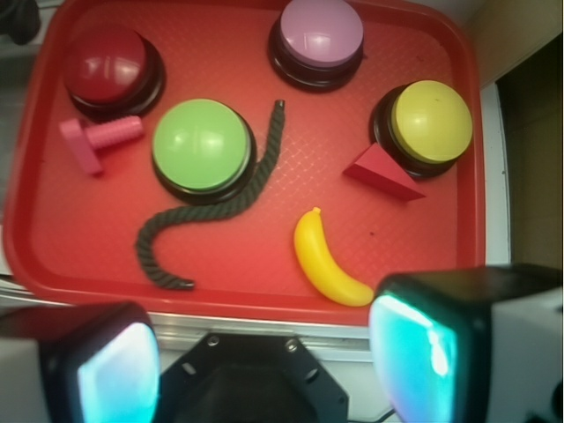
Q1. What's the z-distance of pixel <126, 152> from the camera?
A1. Roughly 0.250 meters.

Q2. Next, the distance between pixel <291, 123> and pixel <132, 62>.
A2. Roughly 0.141 meters.

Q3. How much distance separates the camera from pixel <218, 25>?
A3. Roughly 0.268 meters.

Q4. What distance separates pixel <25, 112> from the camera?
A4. Roughly 0.232 meters.

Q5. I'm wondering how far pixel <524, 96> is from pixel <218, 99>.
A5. Roughly 0.301 meters.

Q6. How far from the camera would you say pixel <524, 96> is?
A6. Roughly 0.262 meters.

